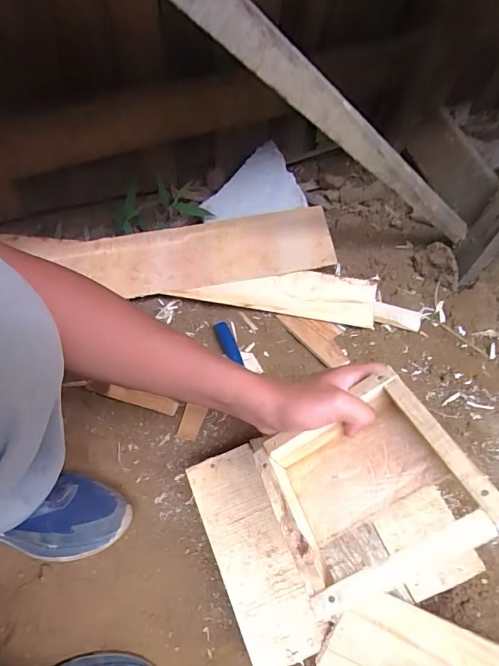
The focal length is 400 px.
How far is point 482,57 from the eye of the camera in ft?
2.838

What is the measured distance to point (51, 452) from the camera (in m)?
0.370

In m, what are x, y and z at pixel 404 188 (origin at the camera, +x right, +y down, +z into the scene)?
(0.217, -0.192, 0.620)

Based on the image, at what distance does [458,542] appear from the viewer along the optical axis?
0.837 feet

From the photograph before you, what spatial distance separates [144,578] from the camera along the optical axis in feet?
1.481

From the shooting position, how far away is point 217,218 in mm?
833

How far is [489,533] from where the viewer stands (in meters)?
0.251

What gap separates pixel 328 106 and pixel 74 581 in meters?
0.613

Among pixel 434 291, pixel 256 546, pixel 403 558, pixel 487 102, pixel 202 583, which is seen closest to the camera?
pixel 403 558

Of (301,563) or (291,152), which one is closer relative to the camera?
(301,563)

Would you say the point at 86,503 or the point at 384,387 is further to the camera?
the point at 86,503

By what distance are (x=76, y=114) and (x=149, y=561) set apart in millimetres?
747

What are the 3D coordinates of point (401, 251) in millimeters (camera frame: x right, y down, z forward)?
(302, -150, 853)

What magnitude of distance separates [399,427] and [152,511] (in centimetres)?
35.8

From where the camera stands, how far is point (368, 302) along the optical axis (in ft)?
2.412

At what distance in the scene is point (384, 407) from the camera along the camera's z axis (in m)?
0.361

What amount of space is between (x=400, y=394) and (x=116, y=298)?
26.2cm

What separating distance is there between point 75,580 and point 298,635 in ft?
0.934

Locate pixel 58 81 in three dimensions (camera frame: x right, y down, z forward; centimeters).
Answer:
(-31.7, -39.8, 74.2)

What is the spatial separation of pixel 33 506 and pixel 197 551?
20.8 cm

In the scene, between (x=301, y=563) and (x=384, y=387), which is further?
(x=384, y=387)

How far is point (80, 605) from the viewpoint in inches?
17.07

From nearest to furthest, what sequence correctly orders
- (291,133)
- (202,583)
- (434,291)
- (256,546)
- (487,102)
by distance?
1. (256,546)
2. (202,583)
3. (434,291)
4. (291,133)
5. (487,102)
